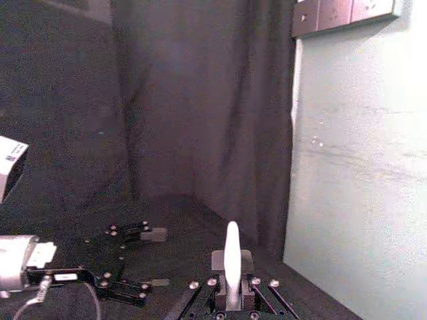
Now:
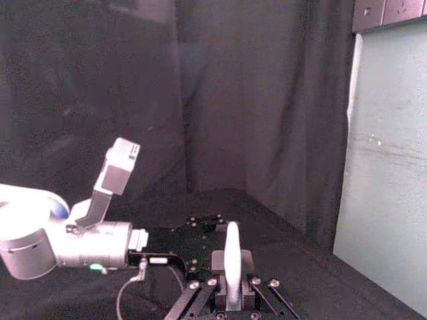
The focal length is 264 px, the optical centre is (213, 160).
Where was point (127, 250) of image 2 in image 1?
[26, 267]
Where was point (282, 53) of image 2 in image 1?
[227, 54]
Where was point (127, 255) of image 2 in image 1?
[26, 273]
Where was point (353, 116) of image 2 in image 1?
[297, 118]
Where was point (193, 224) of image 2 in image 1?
[113, 233]
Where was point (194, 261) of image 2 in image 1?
[107, 275]
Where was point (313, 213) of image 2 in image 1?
[264, 214]
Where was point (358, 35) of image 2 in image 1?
[298, 39]
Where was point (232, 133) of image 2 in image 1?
[179, 135]
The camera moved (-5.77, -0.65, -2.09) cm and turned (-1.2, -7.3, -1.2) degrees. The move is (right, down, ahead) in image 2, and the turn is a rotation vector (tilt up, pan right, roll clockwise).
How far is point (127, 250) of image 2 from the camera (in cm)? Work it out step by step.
In image 1: (26, 267)
Lens distortion: small
Corrected for the turn = (26, 267) rotated by (1.2, 7.3, 1.2) degrees = (72, 250)
Shift in x = 72 - 127 = -55 px
Pixels from centre = 72 - 213 = -141 px
Depth = (focal length · move right - pixels from centre · move ahead) / shift = (264 · (-5.77) - (-141) · (-2.09)) / (-55) = (-1523.28 - 294.69) / (-55) = -1817.97 / (-55) = 33.1 cm
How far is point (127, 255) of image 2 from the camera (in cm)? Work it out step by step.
In image 1: (26, 273)
Lens distortion: small
Corrected for the turn = (26, 273) rotated by (1.2, 7.3, 1.2) degrees = (72, 255)
Shift in x = 72 - 127 = -55 px
Pixels from centre = 72 - 213 = -141 px
Depth = (focal length · move right - pixels from centre · move ahead) / shift = (264 · (-5.77) - (-141) · (-2.09)) / (-55) = (-1523.28 - 294.69) / (-55) = -1817.97 / (-55) = 33.1 cm
